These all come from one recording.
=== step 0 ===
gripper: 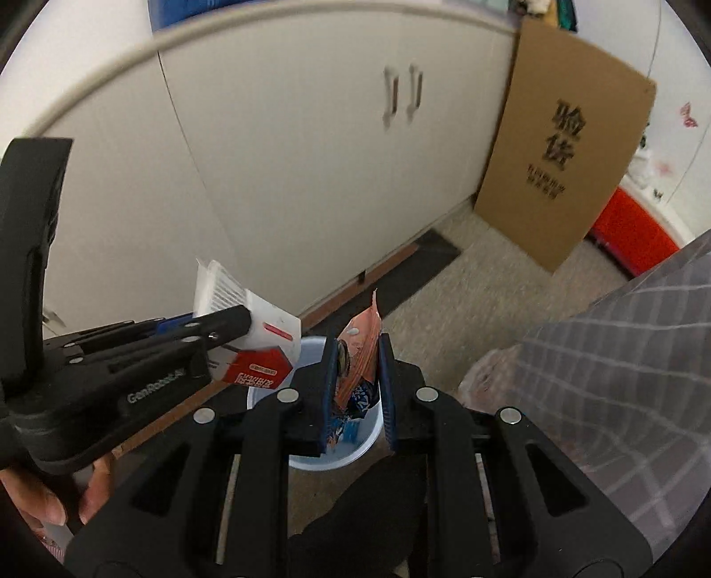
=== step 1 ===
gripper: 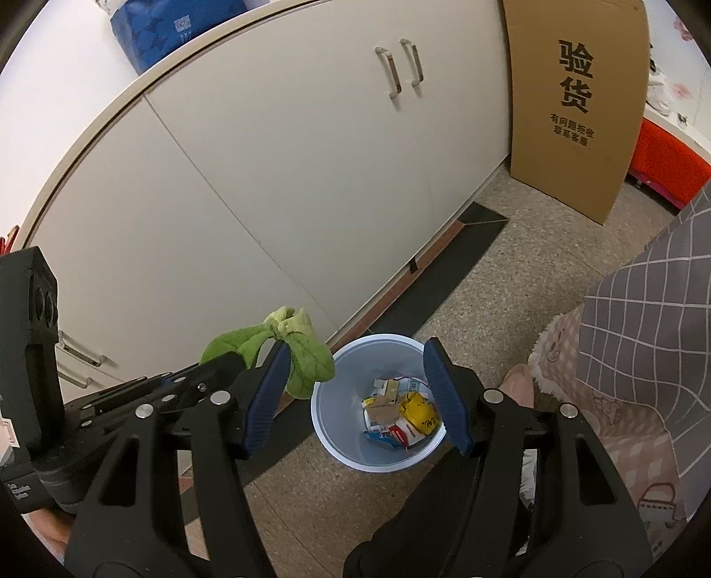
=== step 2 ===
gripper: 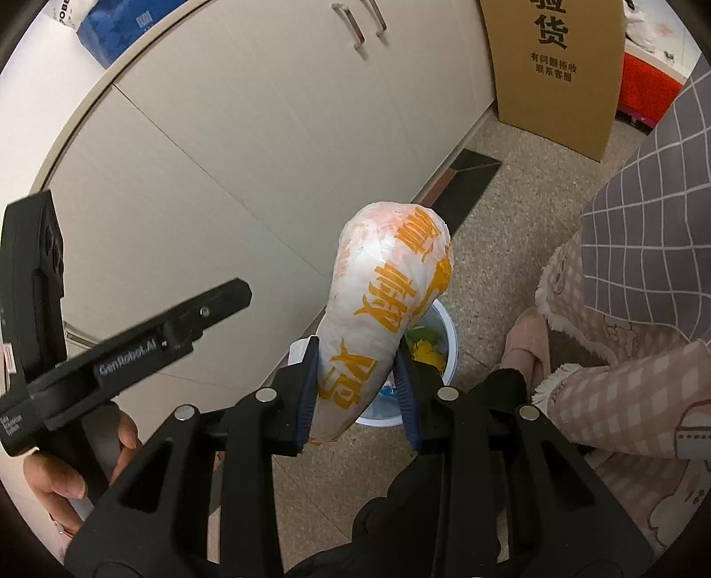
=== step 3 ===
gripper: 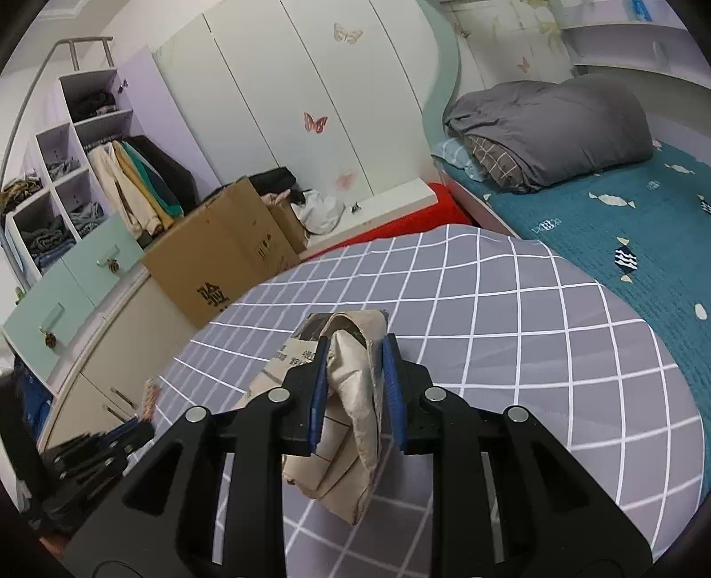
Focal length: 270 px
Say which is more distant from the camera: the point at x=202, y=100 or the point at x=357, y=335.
the point at x=202, y=100
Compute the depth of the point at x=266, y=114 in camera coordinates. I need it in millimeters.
1159 millimetres
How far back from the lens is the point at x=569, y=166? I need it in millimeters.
629 millimetres
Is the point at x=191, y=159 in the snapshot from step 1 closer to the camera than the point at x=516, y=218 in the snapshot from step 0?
yes
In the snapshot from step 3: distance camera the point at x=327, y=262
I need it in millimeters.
342 millimetres
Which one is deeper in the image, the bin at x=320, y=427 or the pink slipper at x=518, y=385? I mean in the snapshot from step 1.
the pink slipper
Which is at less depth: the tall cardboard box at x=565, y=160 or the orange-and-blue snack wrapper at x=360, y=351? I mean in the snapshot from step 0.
the orange-and-blue snack wrapper
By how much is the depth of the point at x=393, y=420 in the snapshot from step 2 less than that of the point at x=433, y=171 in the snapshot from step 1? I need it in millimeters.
256 millimetres
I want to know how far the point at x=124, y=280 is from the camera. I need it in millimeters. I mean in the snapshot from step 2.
306 millimetres
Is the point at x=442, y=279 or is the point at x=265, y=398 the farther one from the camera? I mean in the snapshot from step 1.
the point at x=442, y=279
